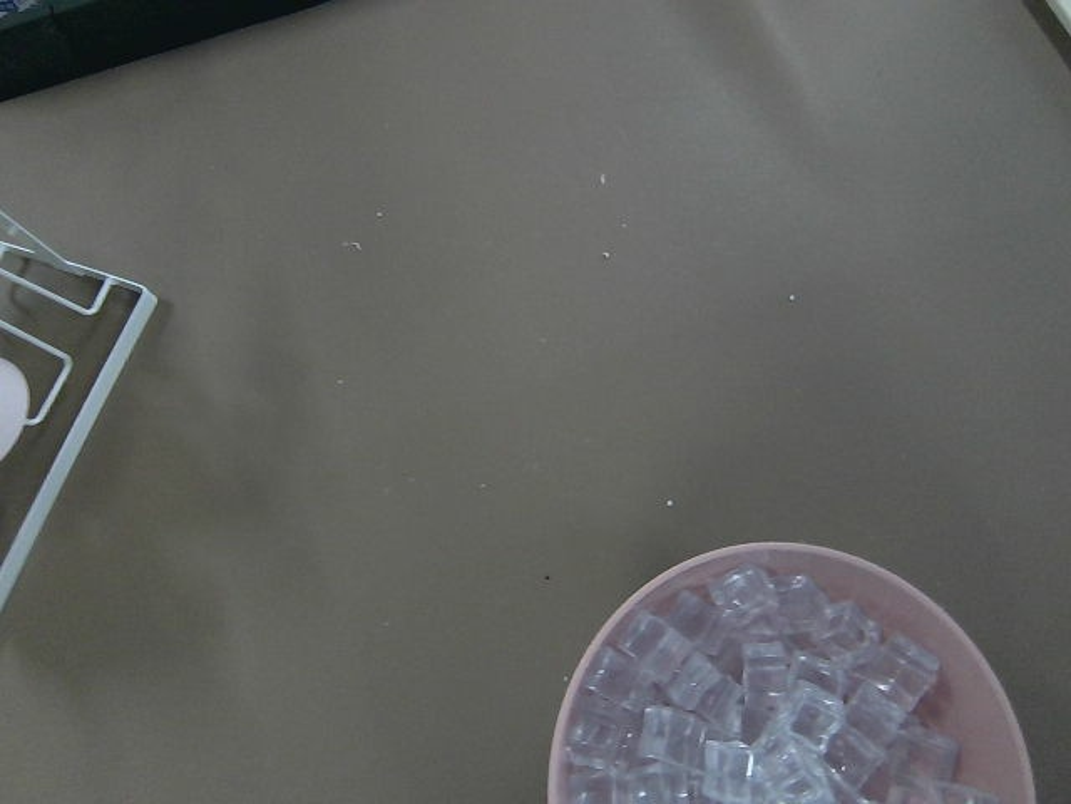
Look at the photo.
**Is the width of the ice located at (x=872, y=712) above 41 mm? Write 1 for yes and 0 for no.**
0

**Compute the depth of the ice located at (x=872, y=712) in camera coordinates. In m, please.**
~0.357 m.

